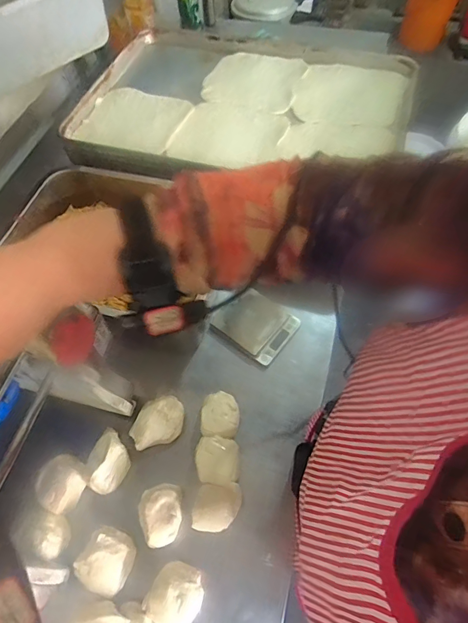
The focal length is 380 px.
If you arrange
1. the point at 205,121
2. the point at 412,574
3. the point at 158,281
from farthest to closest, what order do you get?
the point at 205,121
the point at 158,281
the point at 412,574

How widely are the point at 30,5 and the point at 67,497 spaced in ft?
2.085

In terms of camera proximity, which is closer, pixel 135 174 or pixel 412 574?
pixel 412 574

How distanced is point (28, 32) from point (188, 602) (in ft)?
2.440

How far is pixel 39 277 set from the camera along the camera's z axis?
239 mm

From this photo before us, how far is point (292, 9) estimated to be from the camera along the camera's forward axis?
5.763 feet

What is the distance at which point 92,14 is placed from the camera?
20.69 inches

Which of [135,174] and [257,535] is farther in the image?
[135,174]

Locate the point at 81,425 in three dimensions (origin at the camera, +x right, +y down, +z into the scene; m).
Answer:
(-0.232, 0.173, 0.579)

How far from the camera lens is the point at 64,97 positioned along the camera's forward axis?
107.1 centimetres

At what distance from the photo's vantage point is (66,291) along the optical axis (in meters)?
0.248

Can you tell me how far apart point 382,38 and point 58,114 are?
975 mm

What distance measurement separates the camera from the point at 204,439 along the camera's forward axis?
538mm

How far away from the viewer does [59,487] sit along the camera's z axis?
1.701 ft

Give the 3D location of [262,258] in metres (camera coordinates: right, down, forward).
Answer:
(0.022, -0.041, 0.294)

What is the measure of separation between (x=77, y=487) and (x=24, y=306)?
387 millimetres

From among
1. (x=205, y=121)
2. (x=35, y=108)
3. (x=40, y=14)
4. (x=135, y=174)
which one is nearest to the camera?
(x=40, y=14)

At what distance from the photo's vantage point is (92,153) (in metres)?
0.681

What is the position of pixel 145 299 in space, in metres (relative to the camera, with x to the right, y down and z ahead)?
(-0.067, -0.009, 0.287)

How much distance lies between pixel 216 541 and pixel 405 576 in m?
0.358

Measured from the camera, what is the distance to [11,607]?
20.8 cm

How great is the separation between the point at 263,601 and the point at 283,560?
0.054 metres

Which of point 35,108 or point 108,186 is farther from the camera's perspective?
point 35,108
